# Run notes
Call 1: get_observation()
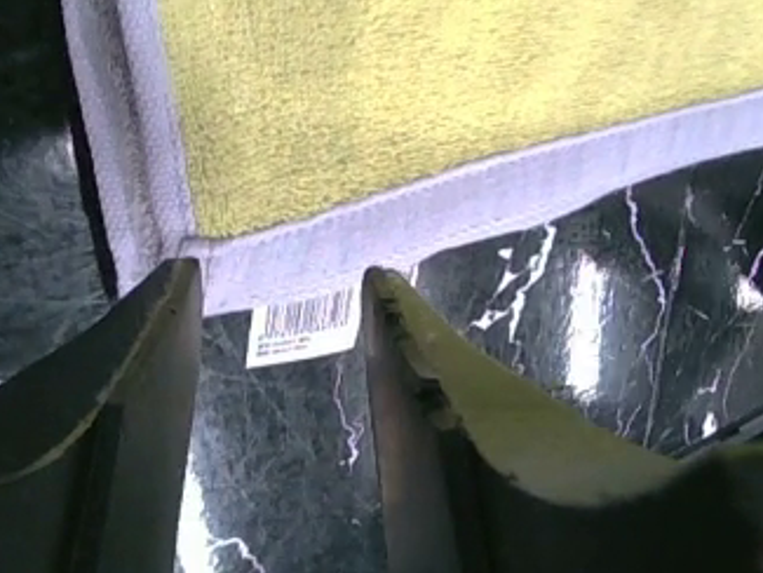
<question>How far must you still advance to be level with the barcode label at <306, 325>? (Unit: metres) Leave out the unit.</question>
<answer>0.033</answer>
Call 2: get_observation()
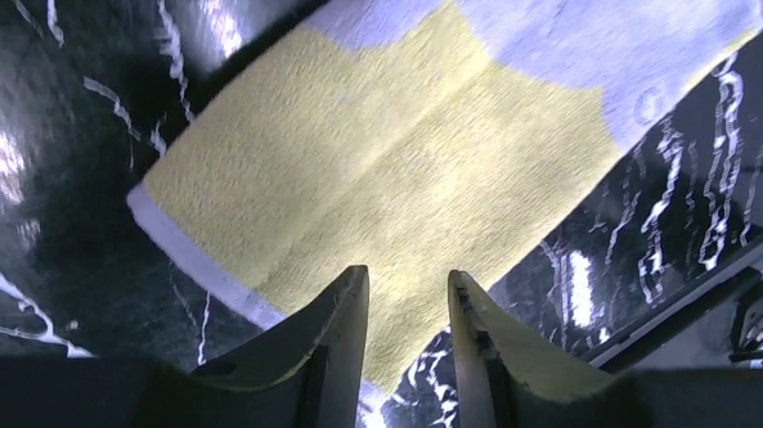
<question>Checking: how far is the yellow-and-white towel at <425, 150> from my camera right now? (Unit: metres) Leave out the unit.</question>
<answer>0.176</answer>
